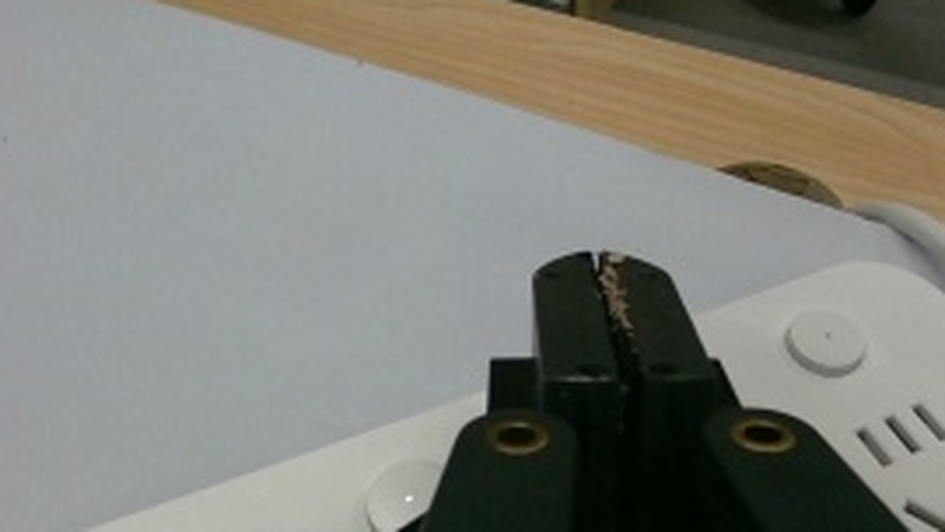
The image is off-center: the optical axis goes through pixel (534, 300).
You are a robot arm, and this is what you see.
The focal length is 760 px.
- position of the round white button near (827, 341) wrt camera, x right, y down, z forward, units inches?
= (2.2, 0.3, 5.7)
